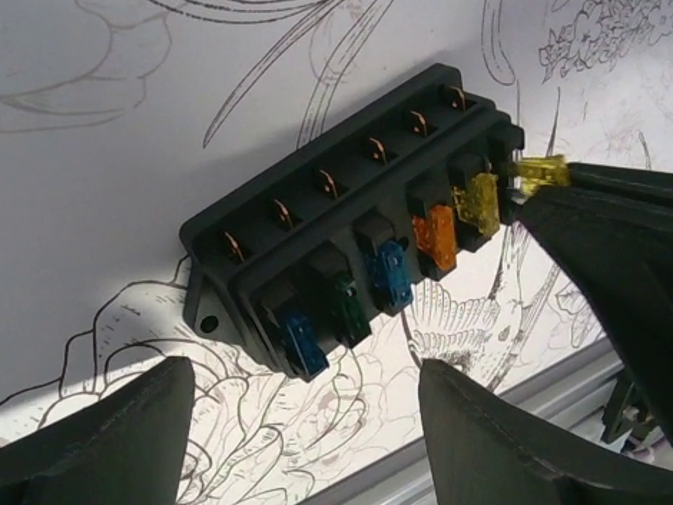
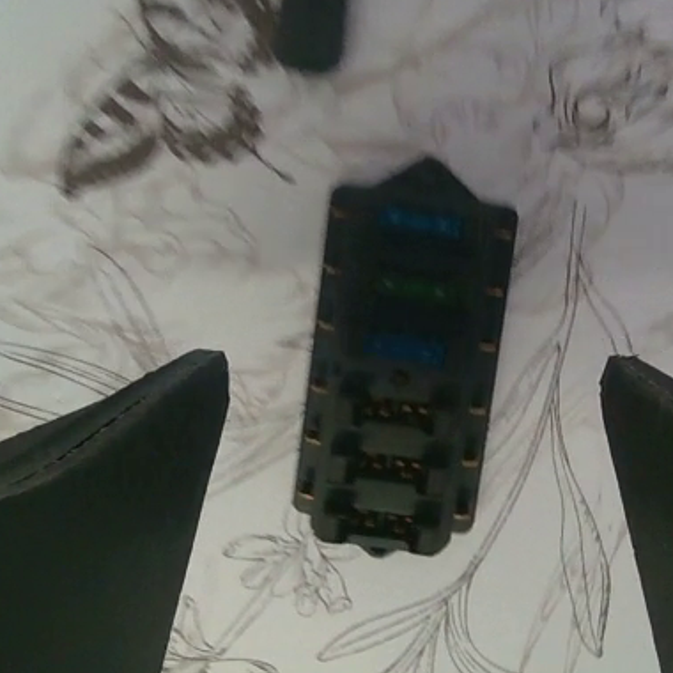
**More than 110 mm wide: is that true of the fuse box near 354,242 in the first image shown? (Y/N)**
N

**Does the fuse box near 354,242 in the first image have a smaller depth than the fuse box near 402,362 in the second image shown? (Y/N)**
Y

